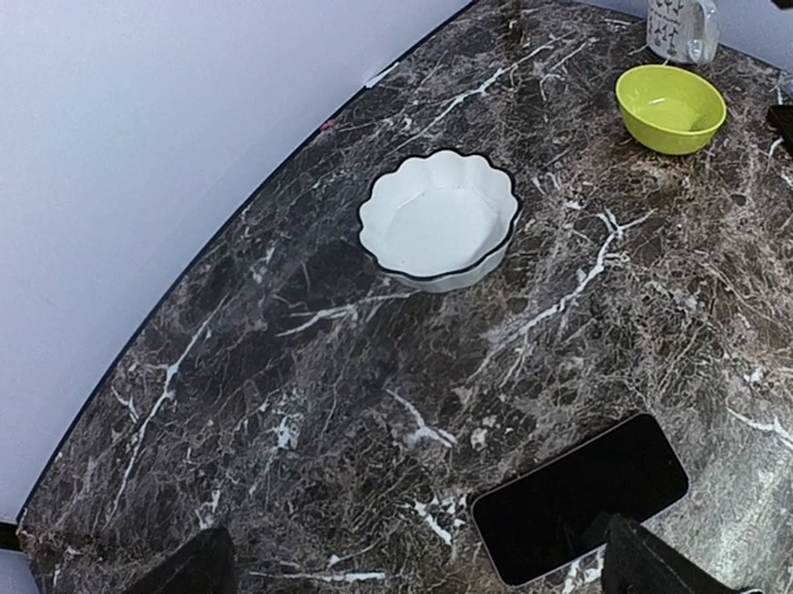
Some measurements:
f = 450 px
Forward distance along the approach axis, fingertips to the marble located at column 305, row 404 (millimeters)? -> 244mm.
Forward distance along the approach axis, fingertips to the white bowl located at column 437, row 217 (millimeters)? -> 345mm.
Forward distance along the approach axis, fingertips to the phone located at column 542, row 519 (millimeters)? -> 135mm.
how do i move the hand so it points straight at the white bowl located at column 437, row 217, left/right and up/down
I need it in millimeters. -> 20mm to the right, 6mm up.
